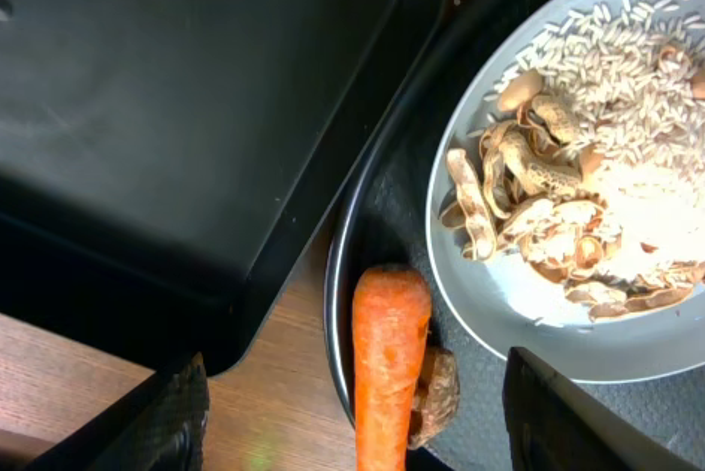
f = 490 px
<question>In the photo, does the carrot lie right or left of the shallow black tray at (141, 81)?</question>
<answer>right</answer>
<question>To get to the carrot, does the shallow black tray at (141, 81) need to travel up or down in the frame?</question>
<answer>down</answer>
<question>Looking at this image, if the gripper moves 7 centimetres forward, will the fingertips stop short of the carrot?</question>
<answer>Yes</answer>
